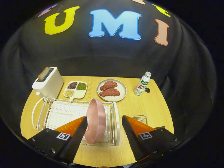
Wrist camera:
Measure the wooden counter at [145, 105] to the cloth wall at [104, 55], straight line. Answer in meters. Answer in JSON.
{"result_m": 0.500}
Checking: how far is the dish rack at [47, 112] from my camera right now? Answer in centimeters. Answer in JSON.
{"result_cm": 30.8}
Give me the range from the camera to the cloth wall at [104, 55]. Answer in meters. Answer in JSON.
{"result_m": 0.540}
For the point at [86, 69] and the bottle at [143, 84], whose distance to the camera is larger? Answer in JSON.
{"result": "point at [86, 69]"}
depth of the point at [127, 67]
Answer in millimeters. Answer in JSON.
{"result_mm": 620}
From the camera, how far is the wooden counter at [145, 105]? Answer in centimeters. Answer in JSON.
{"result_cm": 45.8}
